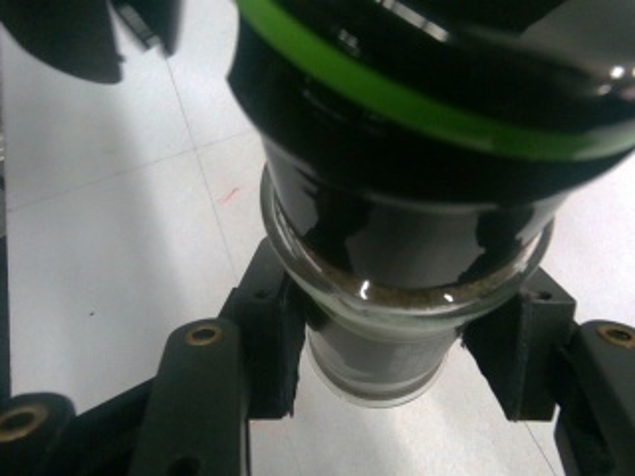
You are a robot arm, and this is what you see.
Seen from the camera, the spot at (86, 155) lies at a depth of 25.9 centimeters.
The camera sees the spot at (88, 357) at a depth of 20.2 centimeters.
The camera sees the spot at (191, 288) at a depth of 21.3 centimeters.
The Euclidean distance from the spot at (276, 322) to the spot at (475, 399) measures 13.4 centimeters.
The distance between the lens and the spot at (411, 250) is 5.7 centimeters.
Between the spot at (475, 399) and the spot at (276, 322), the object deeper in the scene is the spot at (475, 399).
